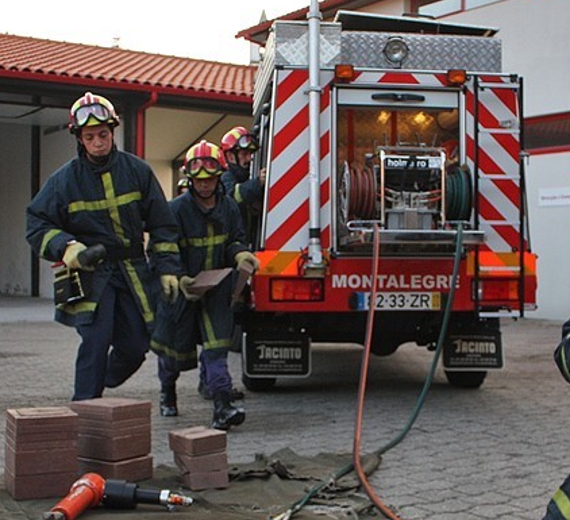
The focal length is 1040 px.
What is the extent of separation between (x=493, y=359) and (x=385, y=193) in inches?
67.7

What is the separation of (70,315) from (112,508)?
5.94 ft

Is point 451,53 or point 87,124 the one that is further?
point 451,53

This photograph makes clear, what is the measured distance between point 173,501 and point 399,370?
5807 mm

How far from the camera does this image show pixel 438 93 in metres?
8.13

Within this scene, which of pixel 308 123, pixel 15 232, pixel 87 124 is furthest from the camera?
pixel 15 232

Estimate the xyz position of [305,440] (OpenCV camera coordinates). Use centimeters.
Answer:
(13, 114, 649)

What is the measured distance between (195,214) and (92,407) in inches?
102

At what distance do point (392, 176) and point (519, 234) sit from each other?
1.31 m

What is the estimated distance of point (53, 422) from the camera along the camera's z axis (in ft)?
15.8

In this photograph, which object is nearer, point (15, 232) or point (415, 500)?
point (415, 500)

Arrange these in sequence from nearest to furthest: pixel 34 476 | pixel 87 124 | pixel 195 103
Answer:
pixel 34 476, pixel 87 124, pixel 195 103

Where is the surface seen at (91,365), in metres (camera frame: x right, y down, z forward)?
(-1.15, 0.63, 6.19)

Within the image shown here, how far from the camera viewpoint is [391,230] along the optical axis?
741cm

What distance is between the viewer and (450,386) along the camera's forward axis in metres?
8.91

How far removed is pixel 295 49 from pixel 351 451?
11.3ft

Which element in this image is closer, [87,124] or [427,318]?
[87,124]

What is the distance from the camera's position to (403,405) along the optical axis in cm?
785

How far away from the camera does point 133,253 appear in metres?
6.39

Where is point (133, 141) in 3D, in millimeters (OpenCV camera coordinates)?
(-2836, -2218, 19665)

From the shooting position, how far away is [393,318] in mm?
8157

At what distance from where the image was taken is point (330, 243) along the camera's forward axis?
8.02 metres

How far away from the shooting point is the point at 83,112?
20.1 ft
